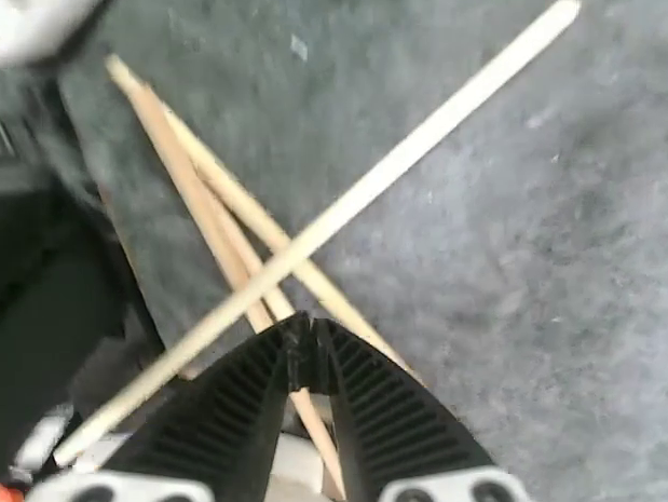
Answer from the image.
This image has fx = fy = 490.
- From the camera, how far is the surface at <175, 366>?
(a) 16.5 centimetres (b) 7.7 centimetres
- a
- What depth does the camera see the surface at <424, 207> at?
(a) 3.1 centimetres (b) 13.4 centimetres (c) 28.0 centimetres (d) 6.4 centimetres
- b
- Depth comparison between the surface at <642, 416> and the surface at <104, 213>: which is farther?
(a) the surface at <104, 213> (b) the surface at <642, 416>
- b
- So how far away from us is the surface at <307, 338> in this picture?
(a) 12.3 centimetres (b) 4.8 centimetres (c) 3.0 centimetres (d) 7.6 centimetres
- a
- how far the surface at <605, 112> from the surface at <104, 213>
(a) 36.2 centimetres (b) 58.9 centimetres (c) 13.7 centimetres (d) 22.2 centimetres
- c
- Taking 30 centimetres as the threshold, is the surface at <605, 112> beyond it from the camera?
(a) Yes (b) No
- b
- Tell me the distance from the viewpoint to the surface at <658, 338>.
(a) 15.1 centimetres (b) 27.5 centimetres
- a
